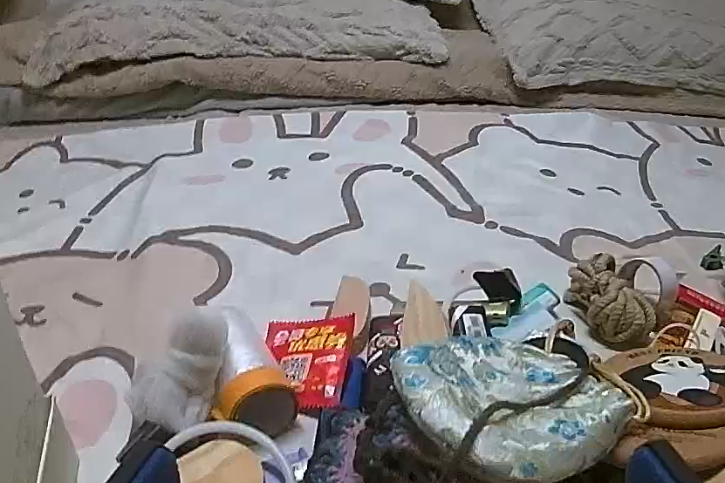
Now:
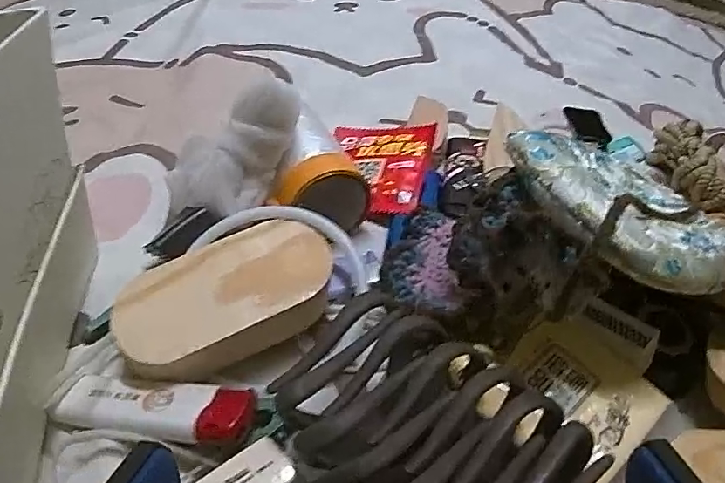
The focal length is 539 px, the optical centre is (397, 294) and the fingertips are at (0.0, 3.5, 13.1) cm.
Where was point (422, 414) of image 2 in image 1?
out of view
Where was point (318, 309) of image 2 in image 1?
out of view
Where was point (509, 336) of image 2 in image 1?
out of view
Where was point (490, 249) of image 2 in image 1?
[383, 462]
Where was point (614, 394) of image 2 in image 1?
out of view
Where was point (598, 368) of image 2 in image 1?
out of view
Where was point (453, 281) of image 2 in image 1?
out of view
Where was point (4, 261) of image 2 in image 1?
out of view
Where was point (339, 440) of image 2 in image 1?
out of view
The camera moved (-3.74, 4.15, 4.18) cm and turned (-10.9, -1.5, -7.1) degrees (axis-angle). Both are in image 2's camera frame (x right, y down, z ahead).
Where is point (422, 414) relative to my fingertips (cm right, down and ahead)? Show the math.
Match in image 1: out of view, so can't triangulate
Depth ≈ 14.6 cm
Right of the camera = (x − centre x) × depth / focal length = (422 − 397) × 14.6 / 539 = 0.7 cm
Down from the camera = (y − centre y) × depth / focal length = (414 − 294) × 14.6 / 539 = 3.3 cm
From the fingertips = (right, down, depth) − fingertips = (0.7, 3.3, 14.6) − (0.0, 3.5, 13.1) = (0.7, -0.2, 1.5) cm
Would the fingertips close on that exact spot? no
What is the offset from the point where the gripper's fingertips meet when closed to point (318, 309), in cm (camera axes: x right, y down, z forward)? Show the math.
Match in image 1: out of view, so can't triangulate
Depth ≈ 20.1 cm
Right of the camera = (x − centre x) × depth / focal length = (318 − 397) × 20.1 / 539 = -2.9 cm
Down from the camera = (y − centre y) × depth / focal length = (309 − 294) × 20.1 / 539 = 0.6 cm
From the fingertips = (right, down, depth) − fingertips = (-2.9, 0.6, 20.1) − (0.0, 3.5, 13.1) = (-2.9, -2.9, 7.0) cm
Would the fingertips close on that exact spot? no
